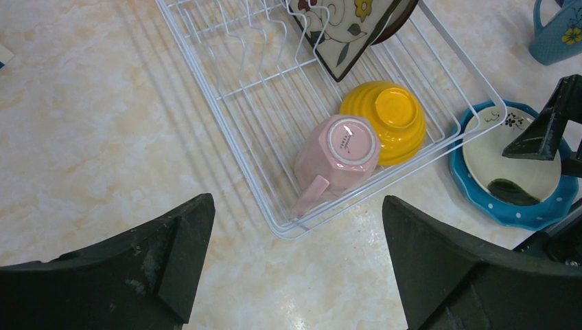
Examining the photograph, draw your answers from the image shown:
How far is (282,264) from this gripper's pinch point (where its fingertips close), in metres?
0.255

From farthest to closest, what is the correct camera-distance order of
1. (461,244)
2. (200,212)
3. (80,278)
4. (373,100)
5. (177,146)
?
(177,146), (373,100), (200,212), (461,244), (80,278)

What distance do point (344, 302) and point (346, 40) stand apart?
0.338 meters

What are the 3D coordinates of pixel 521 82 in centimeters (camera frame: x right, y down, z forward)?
(38.3, -13.9, 49.8)

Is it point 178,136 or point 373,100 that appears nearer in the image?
point 373,100

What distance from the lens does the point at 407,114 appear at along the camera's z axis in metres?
0.375

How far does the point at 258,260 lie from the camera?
1.239 ft

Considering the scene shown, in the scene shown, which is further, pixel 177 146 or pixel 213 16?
pixel 213 16

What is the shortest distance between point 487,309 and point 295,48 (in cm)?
45.9

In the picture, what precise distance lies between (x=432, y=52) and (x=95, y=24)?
536mm

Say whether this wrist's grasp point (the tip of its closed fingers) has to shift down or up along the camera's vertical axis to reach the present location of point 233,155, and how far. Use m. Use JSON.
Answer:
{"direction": "up", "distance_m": 0.032}

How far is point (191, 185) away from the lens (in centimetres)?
39.4

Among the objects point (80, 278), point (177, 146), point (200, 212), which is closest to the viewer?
point (80, 278)

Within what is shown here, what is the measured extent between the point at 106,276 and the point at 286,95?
401mm

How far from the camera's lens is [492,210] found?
0.416 meters

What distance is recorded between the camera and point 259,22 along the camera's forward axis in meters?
0.475

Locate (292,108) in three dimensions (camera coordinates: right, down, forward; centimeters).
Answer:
(-0.5, -8.4, 44.0)

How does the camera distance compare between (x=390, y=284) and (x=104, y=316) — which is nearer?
(x=104, y=316)

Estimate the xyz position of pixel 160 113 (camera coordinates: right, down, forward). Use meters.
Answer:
(-0.190, -0.073, 0.416)

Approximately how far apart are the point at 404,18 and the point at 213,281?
1.322 feet

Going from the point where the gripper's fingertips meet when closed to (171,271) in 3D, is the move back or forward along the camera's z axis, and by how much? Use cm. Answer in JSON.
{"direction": "back", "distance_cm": 5.0}

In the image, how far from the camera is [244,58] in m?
0.453

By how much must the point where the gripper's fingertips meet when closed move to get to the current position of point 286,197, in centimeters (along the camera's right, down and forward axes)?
(-1.3, 2.5, 25.4)

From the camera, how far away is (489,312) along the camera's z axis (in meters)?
0.066

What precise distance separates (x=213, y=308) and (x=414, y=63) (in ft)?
1.538

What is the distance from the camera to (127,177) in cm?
38.8

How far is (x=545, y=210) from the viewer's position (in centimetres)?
42.6
